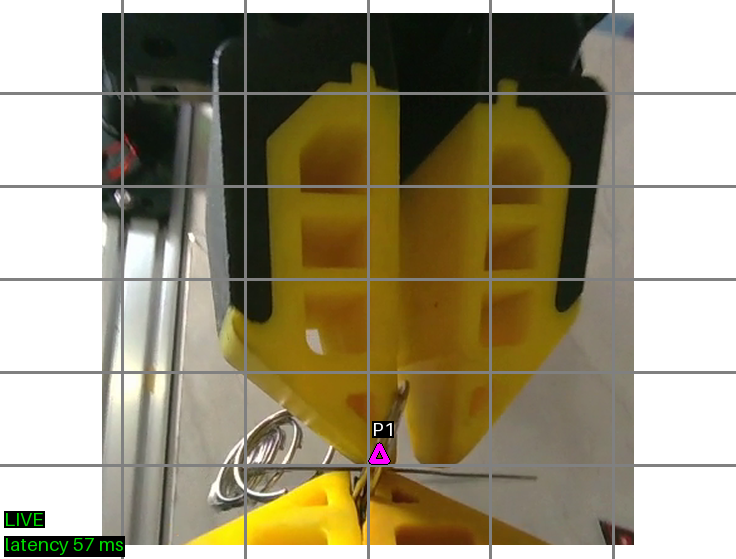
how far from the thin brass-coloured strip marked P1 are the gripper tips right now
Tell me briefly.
Roughly 1.8 centimetres.
